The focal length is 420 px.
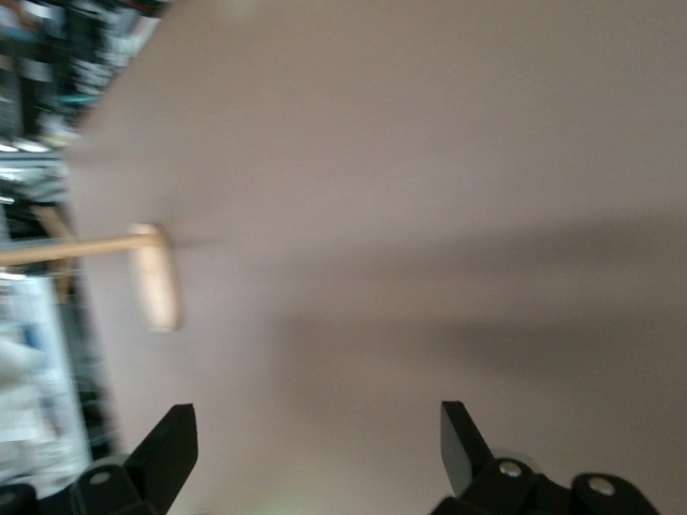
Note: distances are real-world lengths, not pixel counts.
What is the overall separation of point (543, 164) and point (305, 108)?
0.253 meters

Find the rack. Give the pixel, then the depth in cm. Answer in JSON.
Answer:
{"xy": [155, 274], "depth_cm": 81.7}

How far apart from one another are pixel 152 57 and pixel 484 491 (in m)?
0.788

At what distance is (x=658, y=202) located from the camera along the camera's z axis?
23.1cm

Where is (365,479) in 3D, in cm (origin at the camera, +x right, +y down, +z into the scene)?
(2.2, 24.7, 46.4)

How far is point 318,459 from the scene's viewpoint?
20.77 inches

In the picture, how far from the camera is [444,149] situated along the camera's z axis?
0.323 metres

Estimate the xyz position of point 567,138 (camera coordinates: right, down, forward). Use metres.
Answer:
(0.139, -0.076, 0.259)

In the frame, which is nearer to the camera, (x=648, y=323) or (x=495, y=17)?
(x=648, y=323)

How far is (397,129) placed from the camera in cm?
35.2

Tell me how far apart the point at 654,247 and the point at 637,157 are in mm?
53

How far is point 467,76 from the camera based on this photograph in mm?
300

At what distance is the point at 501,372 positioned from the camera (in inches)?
12.57

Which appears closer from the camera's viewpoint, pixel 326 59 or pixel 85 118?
pixel 326 59

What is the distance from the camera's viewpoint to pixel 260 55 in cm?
47.2

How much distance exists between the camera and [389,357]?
40.5 centimetres

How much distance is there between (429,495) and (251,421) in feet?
1.113
